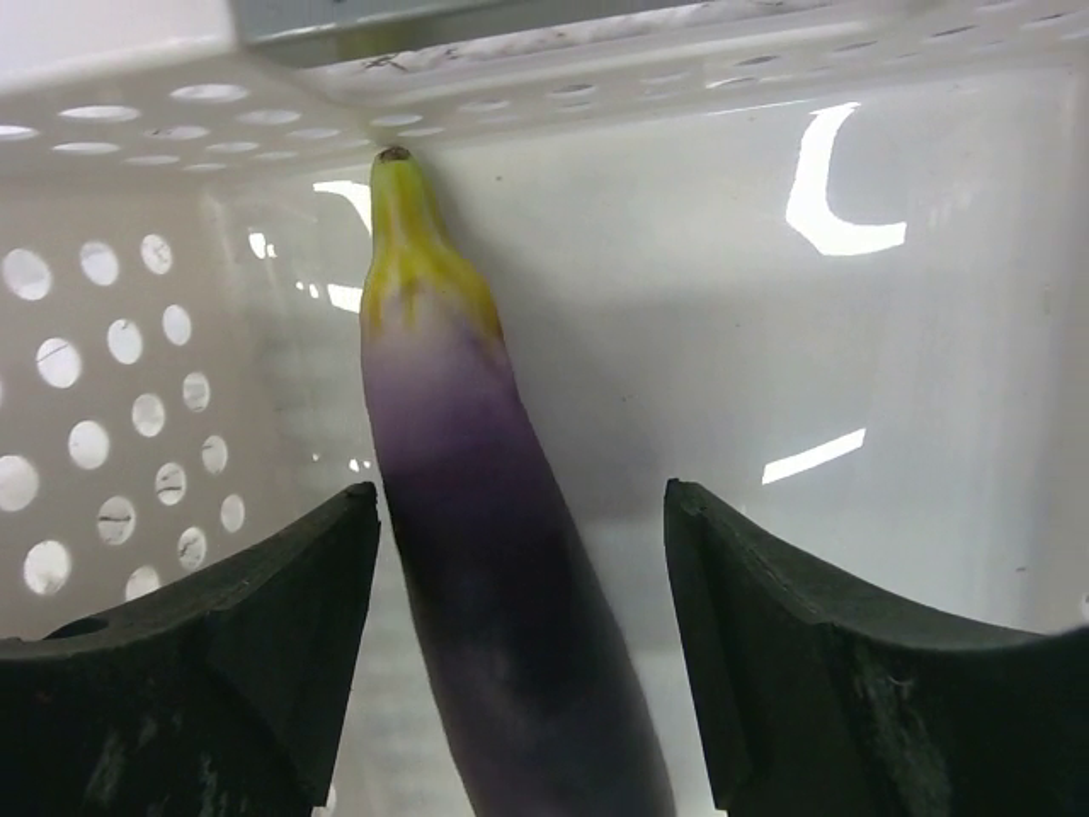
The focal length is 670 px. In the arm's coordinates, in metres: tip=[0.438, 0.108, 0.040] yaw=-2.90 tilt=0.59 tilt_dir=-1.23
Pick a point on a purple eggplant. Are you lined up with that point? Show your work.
Purple eggplant: pixel (535, 685)
Where the gripper would land: (523, 500)
Gap right in the picture ~ 0.005 m
Gap up in the picture ~ -0.025 m
Picture right, in the arm's axes = (cos(yaw), sin(yaw)) = (cos(-2.90), sin(-2.90)) = (-0.971, -0.239)
Picture up, in the arm's axes = (-sin(yaw), cos(yaw)) = (0.239, -0.971)
Move = gap right * picture right + gap up * picture up = 0.005 * (-0.971, -0.239) + (-0.025) * (0.239, -0.971) = (-0.011, 0.023) m
Target = tip + move = (0.438, 0.108) + (-0.011, 0.023) = (0.427, 0.131) m
Length of the move = sqrt((-0.011)**2 + 0.023**2) = 0.025 m
Lined up (within 0.02 m)? 0.025 >= 0.02, so no
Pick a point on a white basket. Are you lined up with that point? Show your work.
White basket: pixel (776, 242)
Where the gripper would land: (523, 500)
Gap right in the picture ~ 0.057 m
Gap up in the picture ~ 0.054 m
Picture right, in the arm's axes = (cos(yaw), sin(yaw)) = (cos(-2.90), sin(-2.90)) = (-0.971, -0.239)
Picture up, in the arm's axes = (-sin(yaw), cos(yaw)) = (0.239, -0.971)
Move = gap right * picture right + gap up * picture up = 0.057 * (-0.971, -0.239) + 0.054 * (0.239, -0.971) = (-0.042, -0.066) m
Target = tip + move = (0.438, 0.108) + (-0.042, -0.066) = (0.396, 0.042) m
Length of the move = sqrt((-0.042)**2 + (-0.066)**2) = 0.078 m
Lined up (within 0.02 m)? 0.078 >= 0.02, so no
